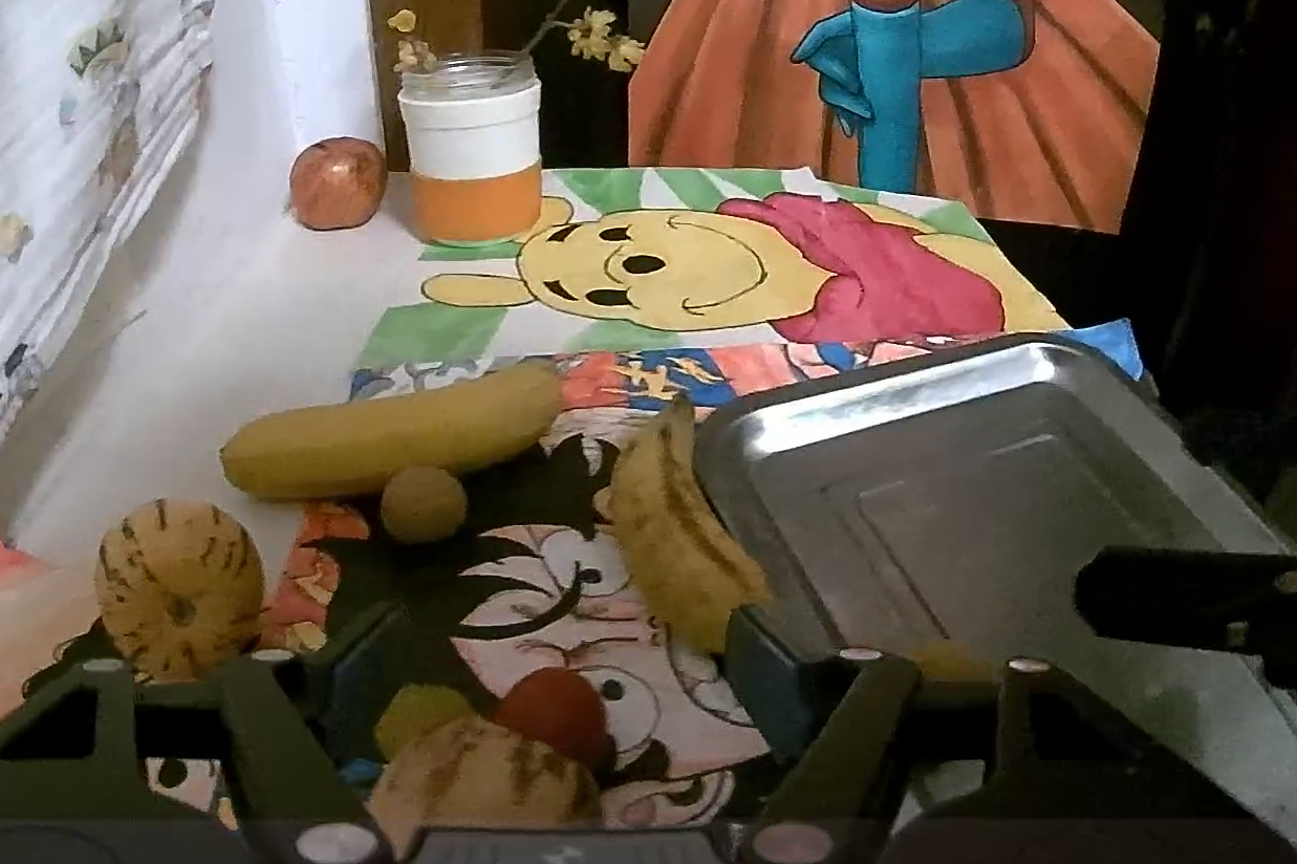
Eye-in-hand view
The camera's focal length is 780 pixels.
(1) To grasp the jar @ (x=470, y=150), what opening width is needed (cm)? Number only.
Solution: 7.8
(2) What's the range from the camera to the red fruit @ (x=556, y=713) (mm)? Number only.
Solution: 181
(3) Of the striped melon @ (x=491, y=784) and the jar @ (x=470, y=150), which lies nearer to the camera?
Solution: striped melon
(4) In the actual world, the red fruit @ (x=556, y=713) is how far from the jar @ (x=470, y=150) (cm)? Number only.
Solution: 33.9
